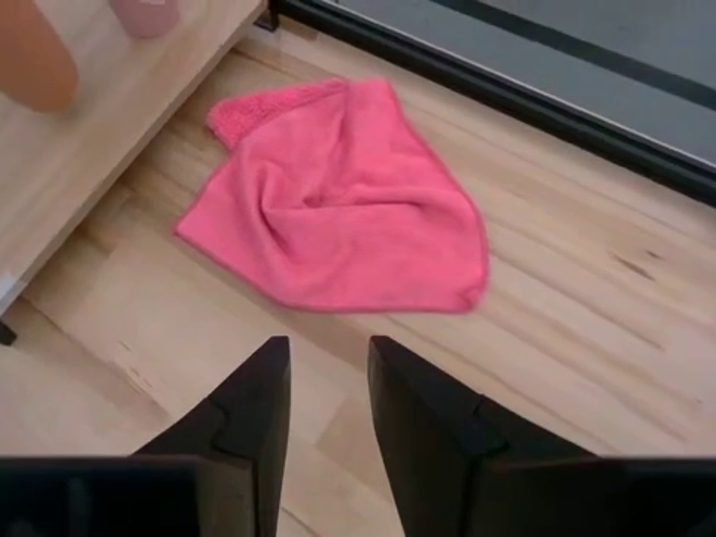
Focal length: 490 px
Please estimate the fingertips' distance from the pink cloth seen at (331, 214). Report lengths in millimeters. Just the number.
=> 301
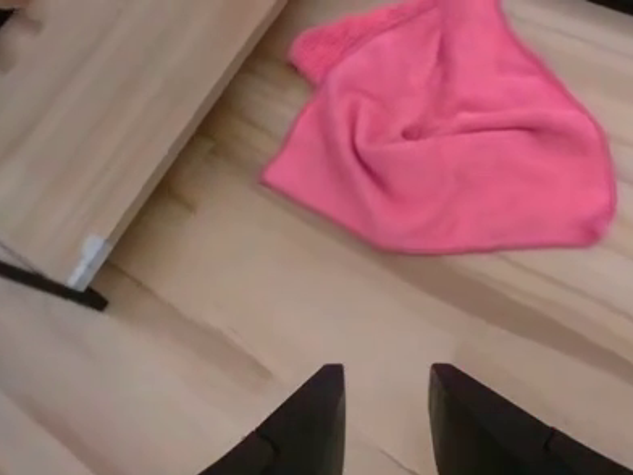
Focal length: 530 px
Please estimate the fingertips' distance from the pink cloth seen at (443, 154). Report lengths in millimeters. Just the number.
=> 311
